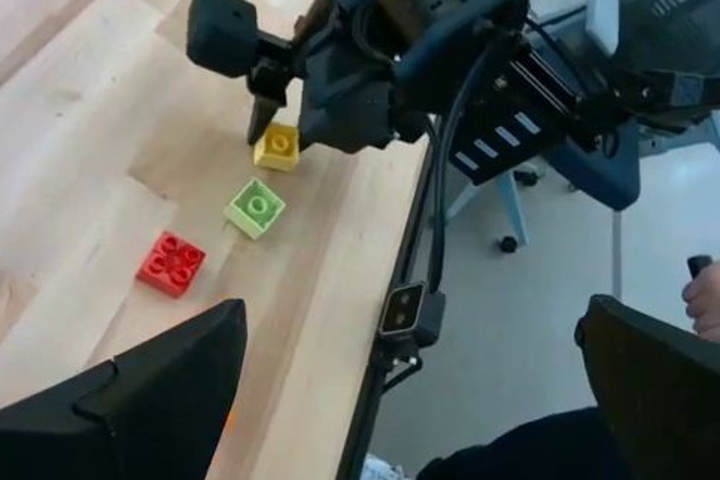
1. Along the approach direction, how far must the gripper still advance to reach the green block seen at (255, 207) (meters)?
0.253 m
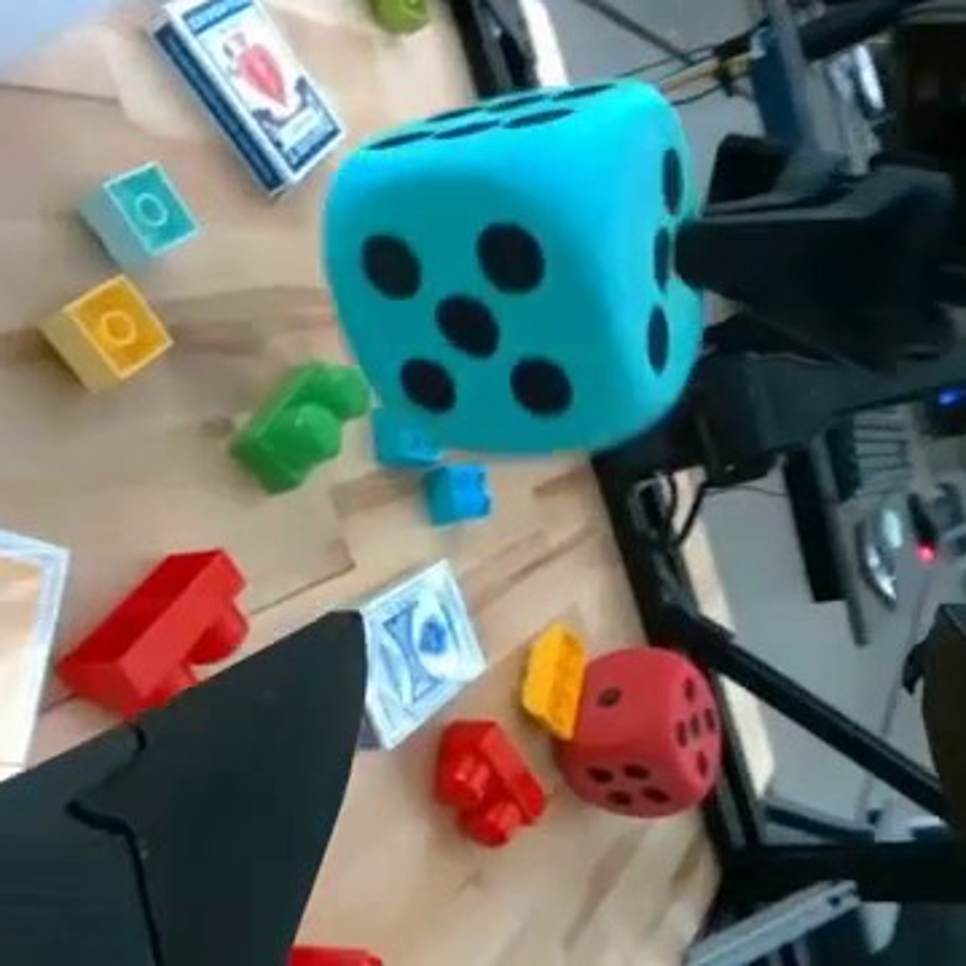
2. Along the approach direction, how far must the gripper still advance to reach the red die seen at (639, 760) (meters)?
0.338 m
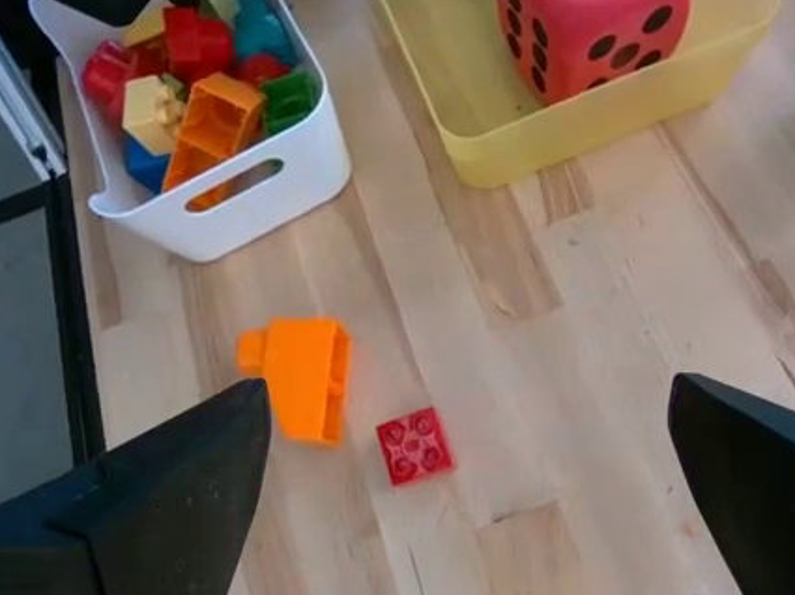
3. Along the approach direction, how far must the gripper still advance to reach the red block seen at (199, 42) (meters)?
0.303 m
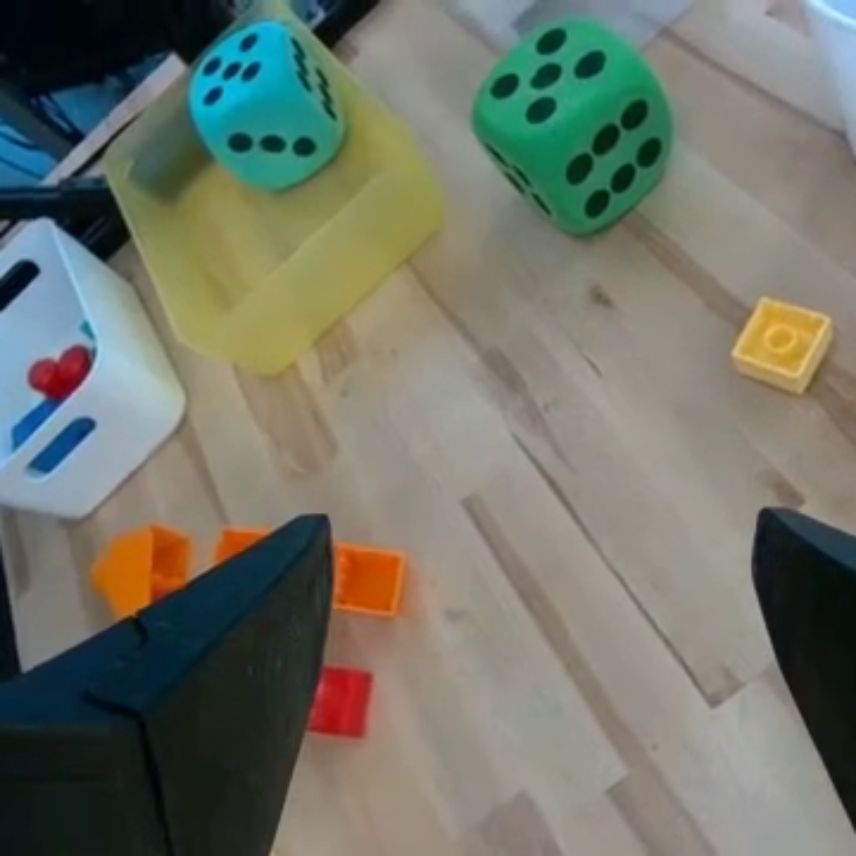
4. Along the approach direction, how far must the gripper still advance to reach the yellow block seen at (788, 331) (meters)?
0.241 m
